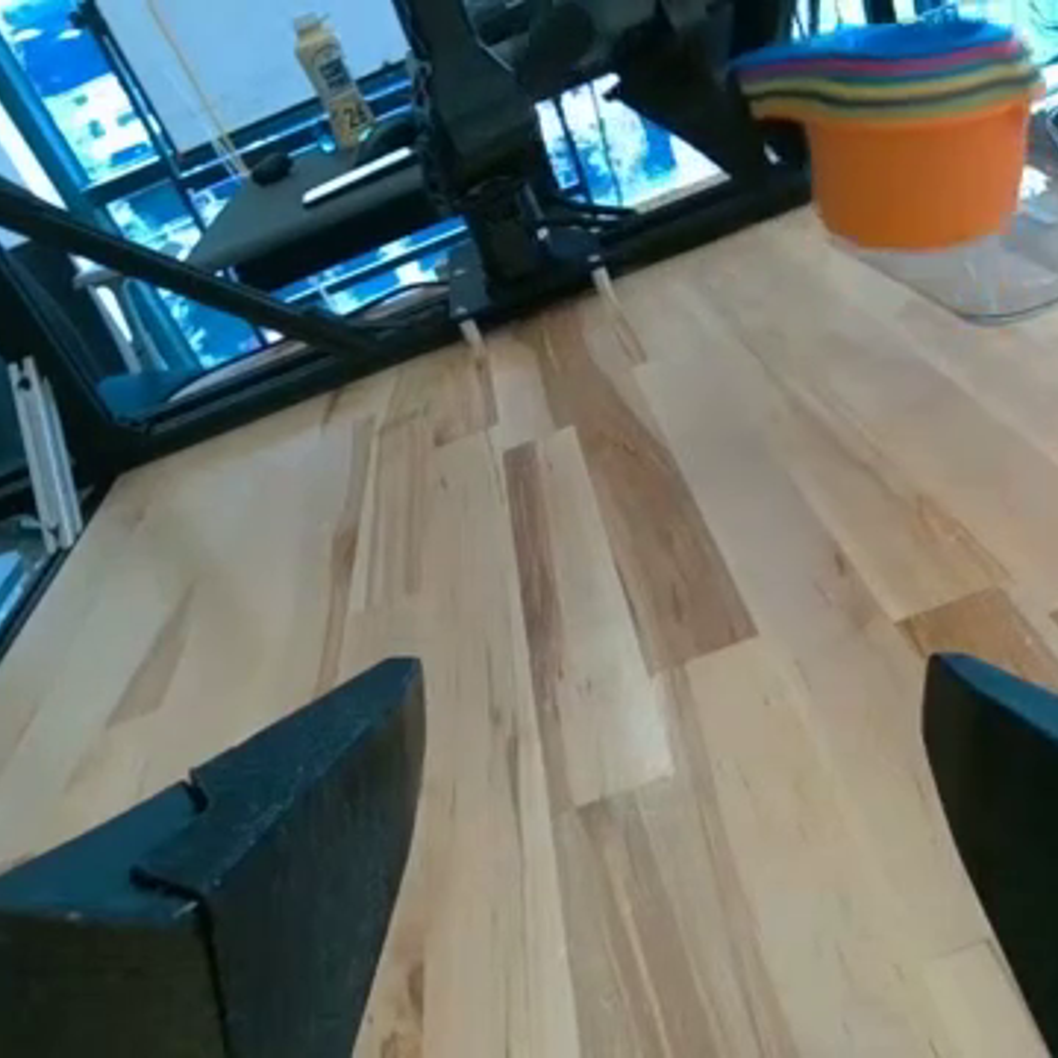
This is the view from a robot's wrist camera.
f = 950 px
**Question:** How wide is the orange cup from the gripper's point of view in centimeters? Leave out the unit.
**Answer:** 4.7

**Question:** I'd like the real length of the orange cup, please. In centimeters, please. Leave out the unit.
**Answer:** 7.6

